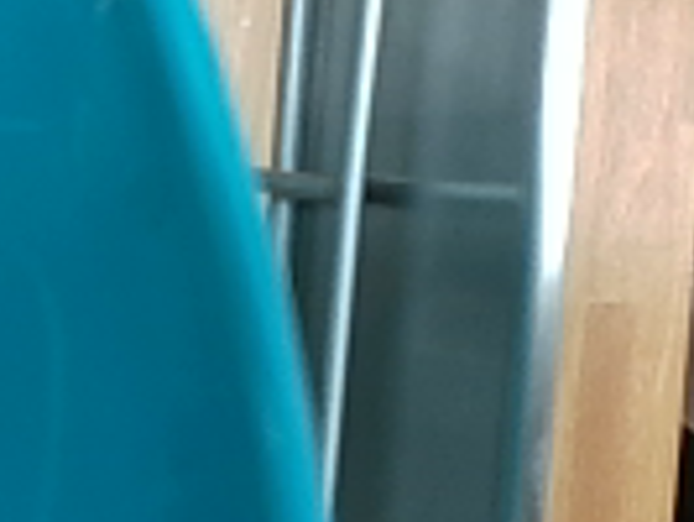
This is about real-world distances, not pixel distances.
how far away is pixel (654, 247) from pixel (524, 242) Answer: 0.195 m
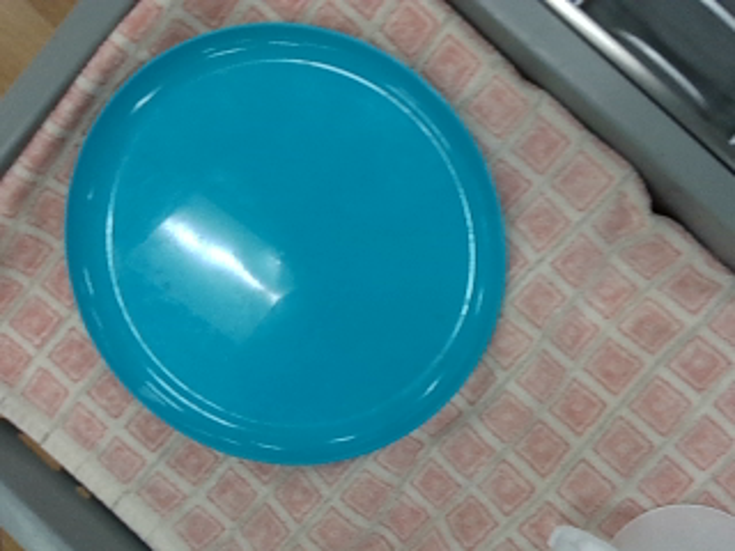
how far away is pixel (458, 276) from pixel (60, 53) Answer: 0.175 m
